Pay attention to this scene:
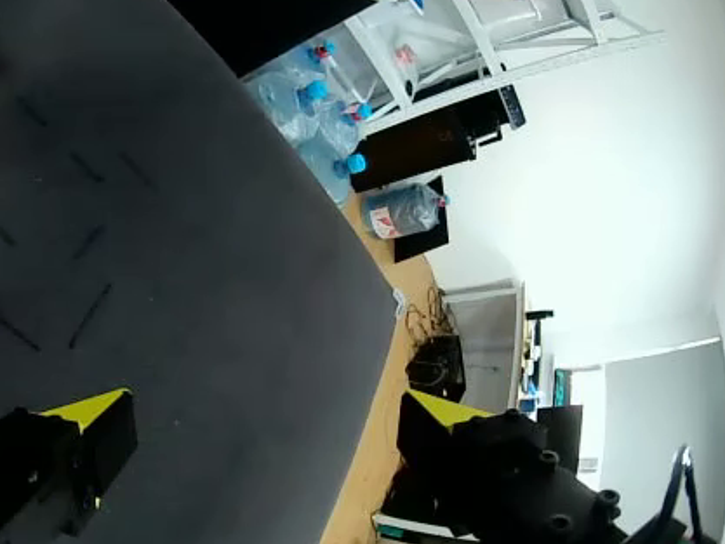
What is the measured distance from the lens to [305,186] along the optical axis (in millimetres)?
435

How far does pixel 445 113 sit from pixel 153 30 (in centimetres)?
142.7

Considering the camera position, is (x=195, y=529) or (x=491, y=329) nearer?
(x=195, y=529)

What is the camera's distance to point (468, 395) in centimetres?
266.7

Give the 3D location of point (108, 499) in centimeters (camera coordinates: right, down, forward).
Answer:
(-17.6, 17.5, 18.5)

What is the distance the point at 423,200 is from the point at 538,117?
0.785m

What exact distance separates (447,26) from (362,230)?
114.0 centimetres

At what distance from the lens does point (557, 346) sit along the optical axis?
2.633 metres

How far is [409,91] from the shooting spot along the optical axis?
136.3 cm

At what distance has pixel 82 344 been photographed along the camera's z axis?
0.643ft

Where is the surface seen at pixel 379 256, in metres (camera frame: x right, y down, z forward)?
(0.095, -0.085, 2.006)

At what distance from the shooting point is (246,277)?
0.337 meters

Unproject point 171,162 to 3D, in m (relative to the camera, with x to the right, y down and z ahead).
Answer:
(-0.163, -0.098, 0.279)

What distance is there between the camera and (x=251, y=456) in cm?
30.8

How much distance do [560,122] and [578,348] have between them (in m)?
1.800

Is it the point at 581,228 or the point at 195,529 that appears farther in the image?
the point at 581,228

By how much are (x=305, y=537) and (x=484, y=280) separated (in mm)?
2345

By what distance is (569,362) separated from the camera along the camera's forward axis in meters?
2.689

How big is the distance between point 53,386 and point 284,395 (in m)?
0.229

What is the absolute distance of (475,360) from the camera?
281.5 centimetres

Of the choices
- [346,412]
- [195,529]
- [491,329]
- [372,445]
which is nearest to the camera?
[195,529]

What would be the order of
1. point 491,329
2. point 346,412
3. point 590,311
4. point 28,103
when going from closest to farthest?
point 28,103
point 346,412
point 590,311
point 491,329

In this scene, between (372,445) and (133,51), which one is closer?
(133,51)
